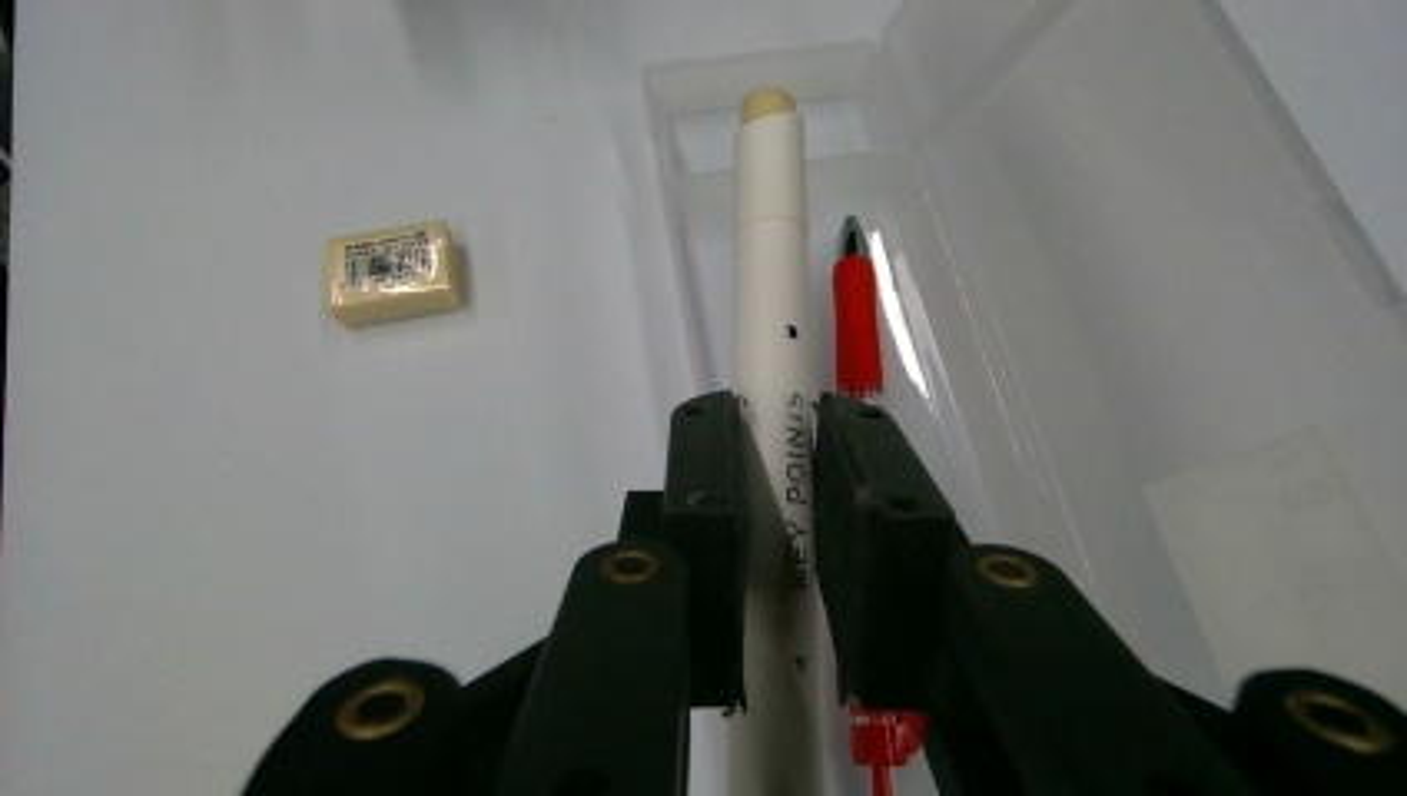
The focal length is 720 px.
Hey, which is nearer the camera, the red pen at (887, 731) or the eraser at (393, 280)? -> the red pen
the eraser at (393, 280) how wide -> around 33 millimetres
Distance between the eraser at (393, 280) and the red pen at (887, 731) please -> around 162 millimetres
